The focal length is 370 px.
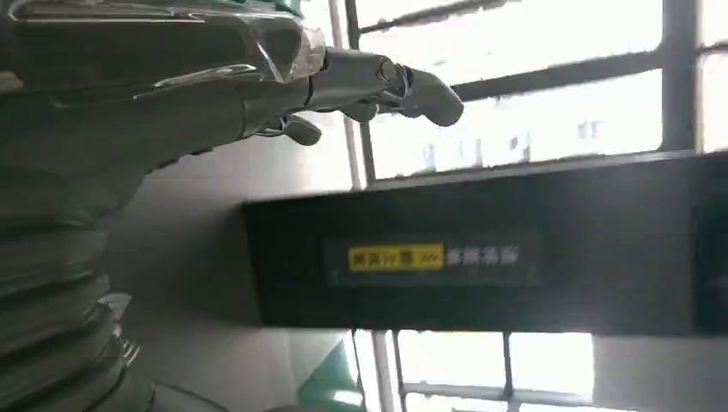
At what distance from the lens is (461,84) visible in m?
2.229

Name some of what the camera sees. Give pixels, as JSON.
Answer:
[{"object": "post", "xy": [480, 258]}]
